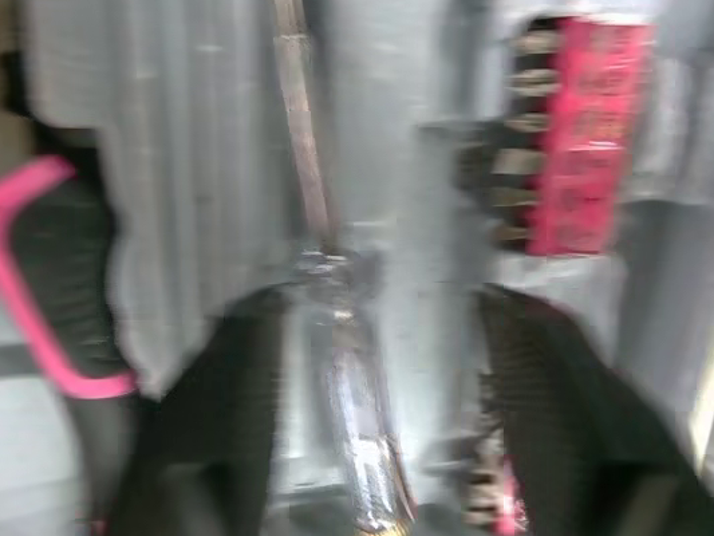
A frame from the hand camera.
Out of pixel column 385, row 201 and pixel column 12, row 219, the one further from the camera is pixel column 385, row 201.
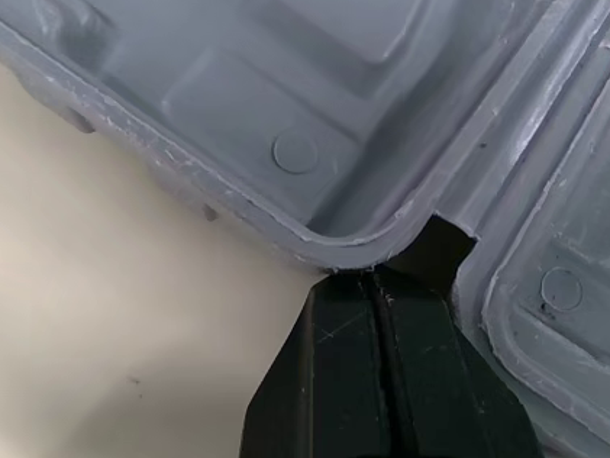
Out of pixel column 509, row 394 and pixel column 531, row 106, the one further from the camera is pixel column 531, row 106.
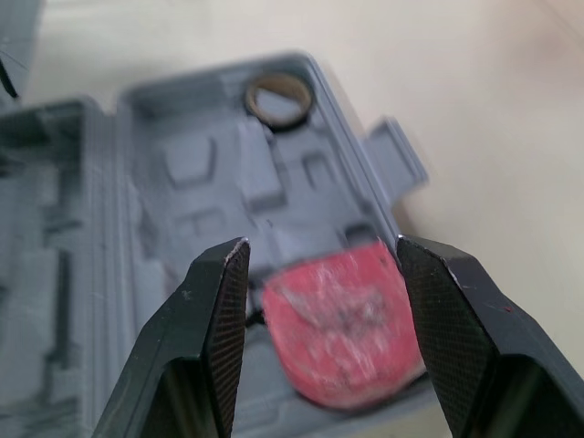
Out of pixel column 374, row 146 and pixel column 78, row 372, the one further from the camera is pixel column 374, row 146.
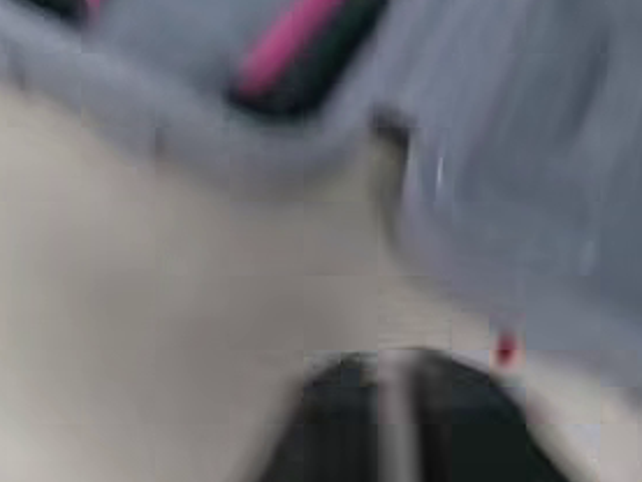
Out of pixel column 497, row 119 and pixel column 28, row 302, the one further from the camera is pixel column 497, row 119.
